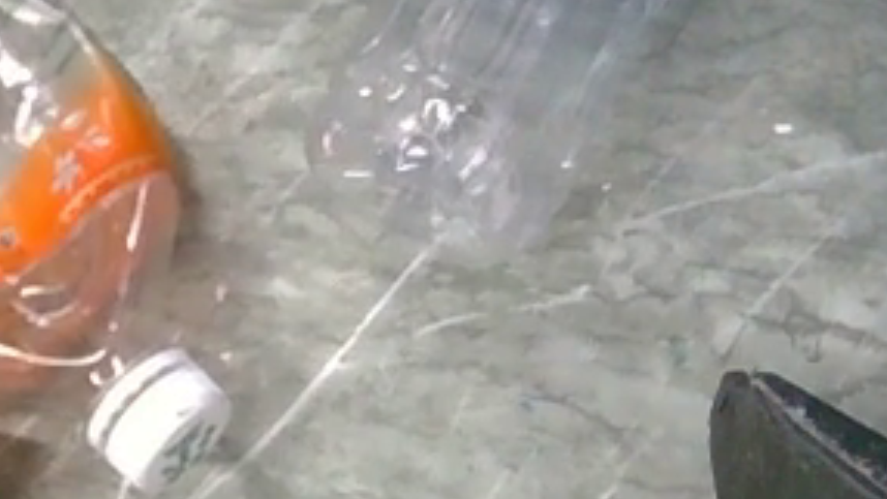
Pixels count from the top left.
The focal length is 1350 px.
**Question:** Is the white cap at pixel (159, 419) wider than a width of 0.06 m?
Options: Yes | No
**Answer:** No

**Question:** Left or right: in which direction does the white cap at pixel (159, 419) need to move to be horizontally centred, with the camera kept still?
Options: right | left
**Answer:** right

